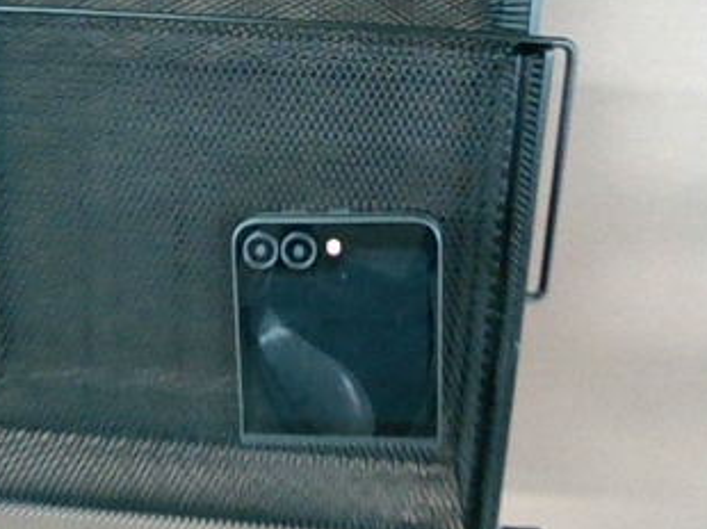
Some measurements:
Query: will need to grip the black flip phone, how wide is it
Answer in millimeters. Return JSON.
Result: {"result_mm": 71}
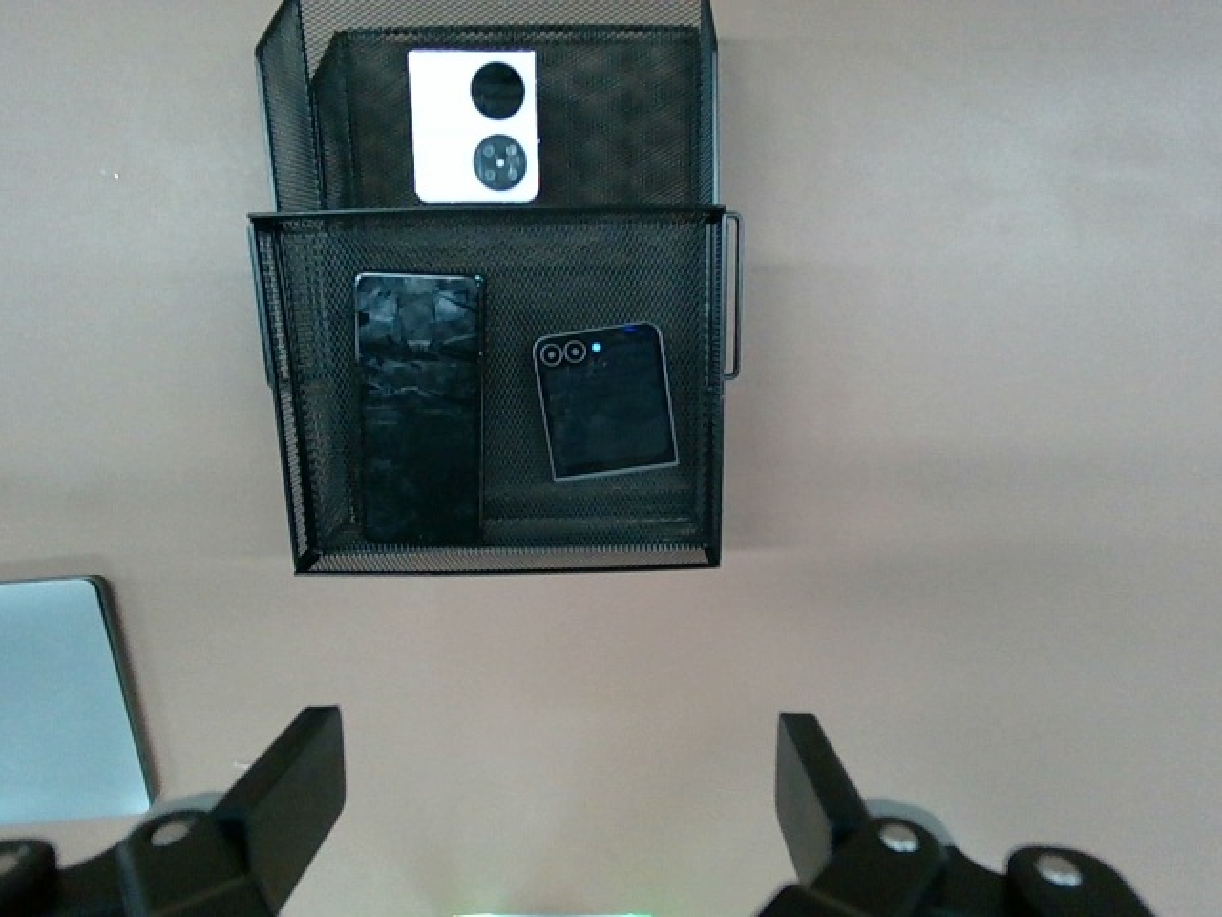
Query: will need to grip the slab phone at (422, 405), how wide is it
Answer in millimeters. Return JSON.
Result: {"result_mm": 69}
